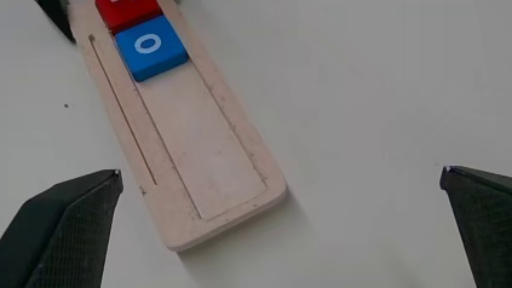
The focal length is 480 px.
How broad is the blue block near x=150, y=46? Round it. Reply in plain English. The real width of the blue block near x=150, y=46 is roughly 3 cm.
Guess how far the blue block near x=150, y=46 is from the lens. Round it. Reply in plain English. The estimated depth of the blue block near x=150, y=46 from the camera is 26 cm.
